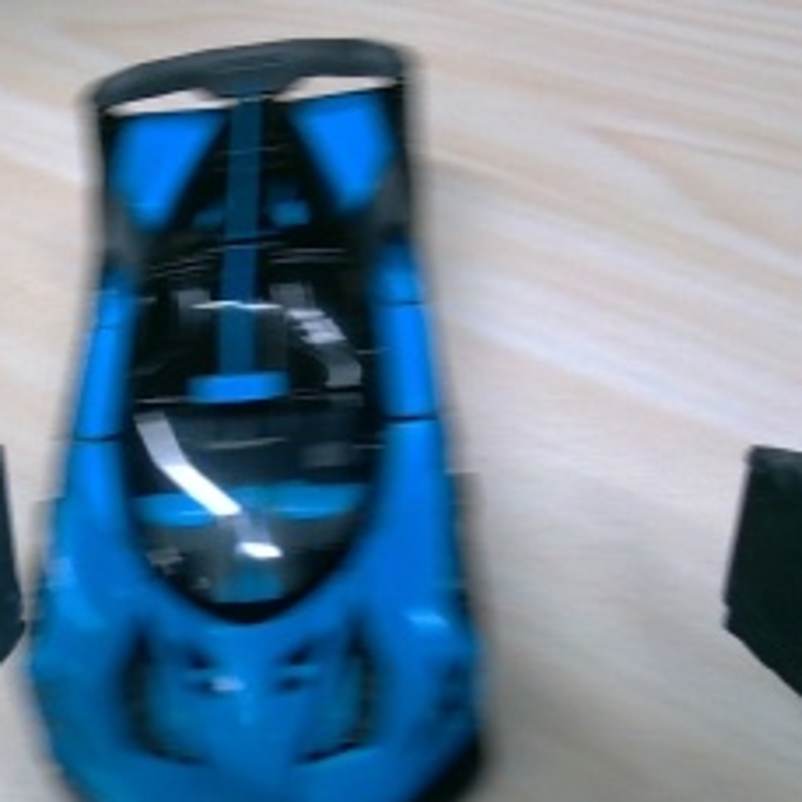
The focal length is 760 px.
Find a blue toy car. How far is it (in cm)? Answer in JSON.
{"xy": [257, 646], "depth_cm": 10.4}
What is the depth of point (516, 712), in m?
0.121
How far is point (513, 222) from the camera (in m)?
0.174
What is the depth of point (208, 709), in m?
0.102
